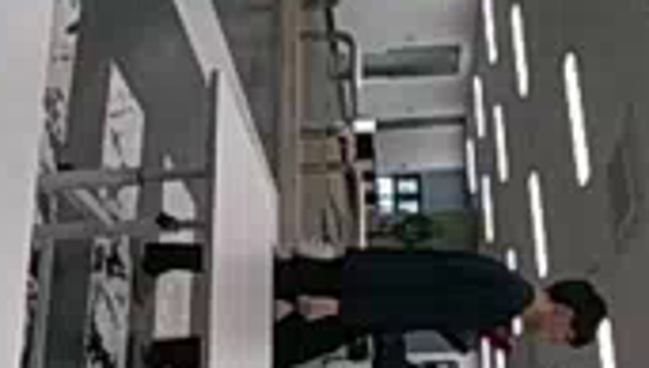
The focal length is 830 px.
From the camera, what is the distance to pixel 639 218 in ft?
19.344

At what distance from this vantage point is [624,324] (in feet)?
20.528

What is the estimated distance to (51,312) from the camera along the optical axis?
2429 mm

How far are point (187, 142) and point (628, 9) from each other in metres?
3.562

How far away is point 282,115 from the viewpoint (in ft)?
24.545

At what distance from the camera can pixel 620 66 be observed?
6284mm

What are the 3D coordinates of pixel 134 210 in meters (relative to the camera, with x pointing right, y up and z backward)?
(-0.780, -0.113, -3.351)

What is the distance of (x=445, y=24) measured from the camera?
37.881ft

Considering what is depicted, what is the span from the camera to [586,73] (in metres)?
7.287

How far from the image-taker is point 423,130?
12691 mm

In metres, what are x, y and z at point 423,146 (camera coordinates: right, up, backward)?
(1.450, 0.533, -12.607)

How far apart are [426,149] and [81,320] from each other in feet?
33.558

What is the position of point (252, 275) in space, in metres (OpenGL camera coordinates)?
(-0.148, -0.186, -1.654)

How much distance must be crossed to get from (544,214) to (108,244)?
268.49 inches

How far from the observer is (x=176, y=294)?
3.881m

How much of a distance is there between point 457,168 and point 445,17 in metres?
2.248
